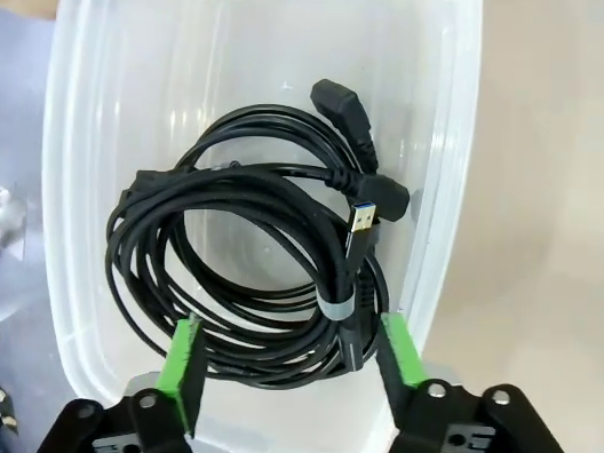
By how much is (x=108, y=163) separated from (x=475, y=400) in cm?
24.0

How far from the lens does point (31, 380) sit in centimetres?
186.5

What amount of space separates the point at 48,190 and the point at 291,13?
0.192m

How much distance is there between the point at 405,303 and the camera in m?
0.174

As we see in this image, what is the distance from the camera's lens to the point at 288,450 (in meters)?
0.230

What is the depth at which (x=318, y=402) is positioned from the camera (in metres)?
0.324

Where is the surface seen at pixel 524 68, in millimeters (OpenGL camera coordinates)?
(147, 104, -232)

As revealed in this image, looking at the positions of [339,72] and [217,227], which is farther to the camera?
[217,227]

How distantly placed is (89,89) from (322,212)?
15.5cm

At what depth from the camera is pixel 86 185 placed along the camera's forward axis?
9.03 inches

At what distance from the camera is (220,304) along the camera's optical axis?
0.938 ft

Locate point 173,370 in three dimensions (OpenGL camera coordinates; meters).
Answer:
(-0.037, -0.041, -0.110)

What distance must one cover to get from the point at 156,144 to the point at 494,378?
0.307 meters

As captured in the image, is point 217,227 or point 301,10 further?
point 217,227

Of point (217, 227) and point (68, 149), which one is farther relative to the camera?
point (217, 227)

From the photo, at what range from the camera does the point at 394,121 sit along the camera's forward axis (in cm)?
25.8

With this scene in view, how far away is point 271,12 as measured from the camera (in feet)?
0.847

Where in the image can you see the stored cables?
(327, 294)
